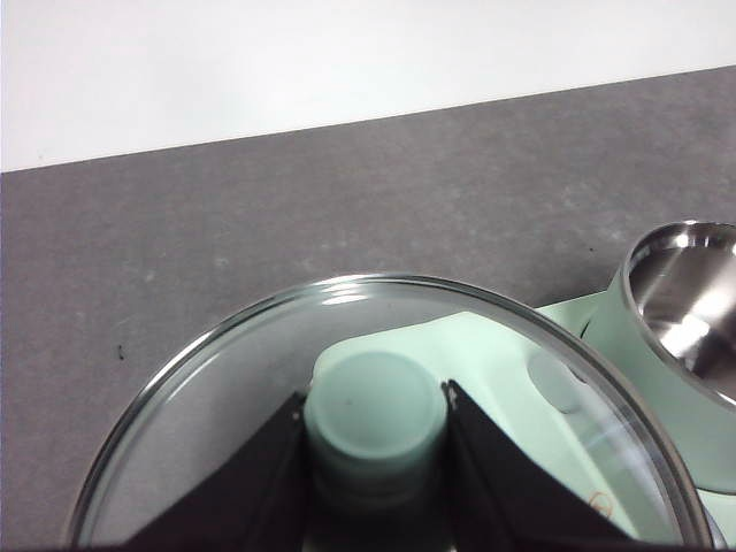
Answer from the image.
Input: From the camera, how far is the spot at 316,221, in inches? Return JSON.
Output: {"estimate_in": 21.6}
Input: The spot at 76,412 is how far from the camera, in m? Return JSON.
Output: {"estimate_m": 0.391}
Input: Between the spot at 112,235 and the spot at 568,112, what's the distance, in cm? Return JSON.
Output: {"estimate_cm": 59.2}
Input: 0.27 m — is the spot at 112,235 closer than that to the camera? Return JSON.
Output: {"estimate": false}
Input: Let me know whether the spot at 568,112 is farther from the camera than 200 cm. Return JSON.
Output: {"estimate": false}
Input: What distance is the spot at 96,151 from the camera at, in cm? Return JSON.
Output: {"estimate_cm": 58.3}
